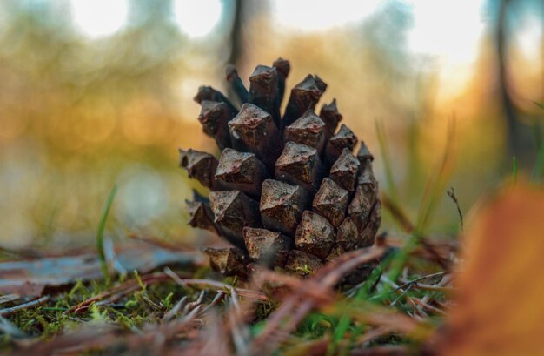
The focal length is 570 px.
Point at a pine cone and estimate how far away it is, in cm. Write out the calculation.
Pixel: (281, 177)
Opposite edges: (227, 69), (357, 279)
Apparent span = √((357 − 227)² + (279 − 69)²) = 247 px
Real span ≈ 5.9 cm
Distance from the camera = focal length × real span / apparent span = 570 × 5.9 / 247 = 13.6 cm
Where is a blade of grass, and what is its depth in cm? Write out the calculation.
Pixel: (426, 204)
Opposite edges: (394, 279), (454, 116)
Apparent span = √((454 − 394)² + (279 − 116)²) = 174 px
Real span ≈ 3.8 cm
Distance from the camera = focal length × real span / apparent span = 570 × 3.8 / 174 = 12.4 cm
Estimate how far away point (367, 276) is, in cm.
14.3
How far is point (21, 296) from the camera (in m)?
0.149
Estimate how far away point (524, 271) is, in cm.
8.1
